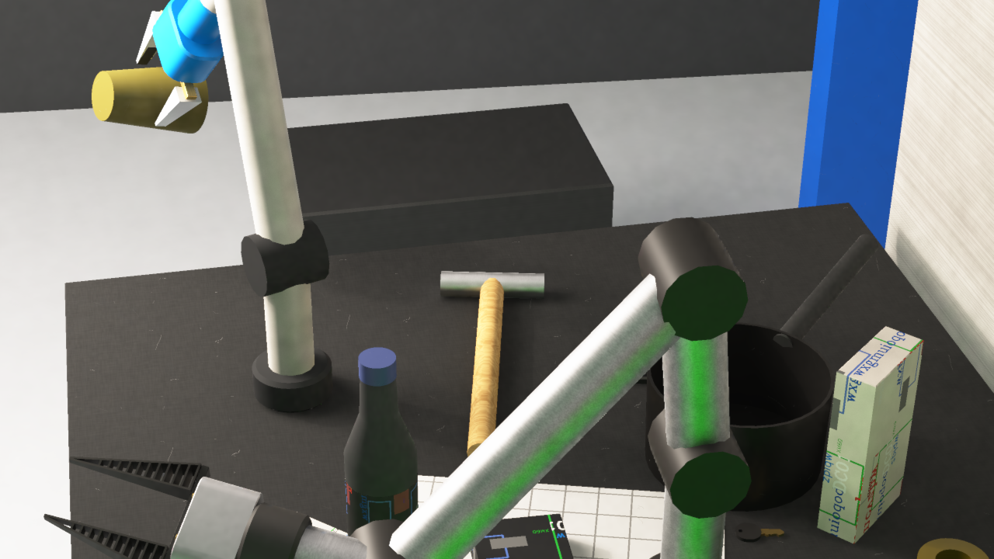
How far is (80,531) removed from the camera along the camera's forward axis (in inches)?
53.36

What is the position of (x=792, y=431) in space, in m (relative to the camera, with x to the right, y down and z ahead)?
(0.261, 0.134, 1.629)

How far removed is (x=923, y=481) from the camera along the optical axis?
67.20 inches

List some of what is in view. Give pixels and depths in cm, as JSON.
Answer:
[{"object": "key", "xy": [755, 532], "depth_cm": 163.7}, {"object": "hammer", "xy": [488, 336], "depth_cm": 186.3}]

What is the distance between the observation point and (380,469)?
1485 mm

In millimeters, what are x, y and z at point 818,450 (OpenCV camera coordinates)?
(291, 155, 1676)

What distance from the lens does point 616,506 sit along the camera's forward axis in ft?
5.486

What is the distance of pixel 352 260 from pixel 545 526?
531 millimetres

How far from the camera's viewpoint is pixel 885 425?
159.2 cm

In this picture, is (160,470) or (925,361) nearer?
(160,470)

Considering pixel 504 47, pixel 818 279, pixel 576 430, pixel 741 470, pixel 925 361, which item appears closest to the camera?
pixel 576 430

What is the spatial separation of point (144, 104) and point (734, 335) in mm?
668

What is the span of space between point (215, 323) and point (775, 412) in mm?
586

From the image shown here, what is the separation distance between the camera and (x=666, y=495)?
4.864 feet

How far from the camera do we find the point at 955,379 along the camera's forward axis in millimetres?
1848

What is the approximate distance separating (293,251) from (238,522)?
0.419 m

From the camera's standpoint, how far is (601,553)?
5.305 feet
